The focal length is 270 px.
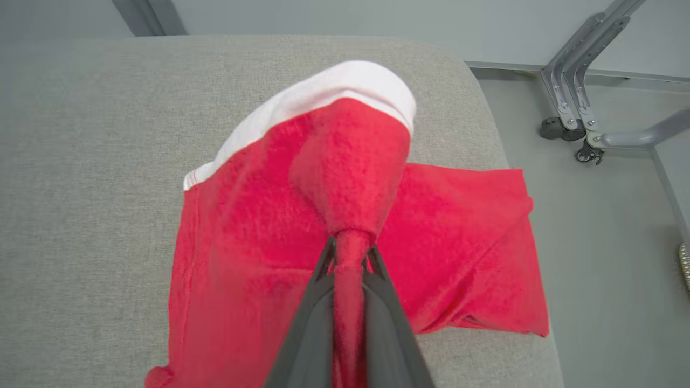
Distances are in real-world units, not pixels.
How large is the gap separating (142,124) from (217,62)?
9.8 cm

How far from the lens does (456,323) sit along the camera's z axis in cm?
18.5

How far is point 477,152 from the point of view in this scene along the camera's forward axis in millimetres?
260

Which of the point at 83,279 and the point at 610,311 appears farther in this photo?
the point at 610,311

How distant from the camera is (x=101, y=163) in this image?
0.699 ft

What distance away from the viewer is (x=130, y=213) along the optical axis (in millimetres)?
200

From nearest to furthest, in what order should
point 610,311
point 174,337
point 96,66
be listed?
point 174,337, point 96,66, point 610,311

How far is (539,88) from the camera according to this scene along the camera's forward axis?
2.343 feet

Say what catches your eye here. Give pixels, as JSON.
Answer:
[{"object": "garment", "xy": [242, 242]}]

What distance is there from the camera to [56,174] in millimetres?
206

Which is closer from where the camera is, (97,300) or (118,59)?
(97,300)

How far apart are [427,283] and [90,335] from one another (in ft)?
0.740

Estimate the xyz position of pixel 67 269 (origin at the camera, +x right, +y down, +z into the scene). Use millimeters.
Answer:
(-196, 53, 181)

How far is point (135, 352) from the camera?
16.8 cm

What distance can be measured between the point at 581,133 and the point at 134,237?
883 mm

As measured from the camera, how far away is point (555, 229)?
1.889 feet

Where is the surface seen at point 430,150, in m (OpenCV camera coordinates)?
(0.081, -0.041, 0.251)

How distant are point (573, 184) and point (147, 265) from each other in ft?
2.661
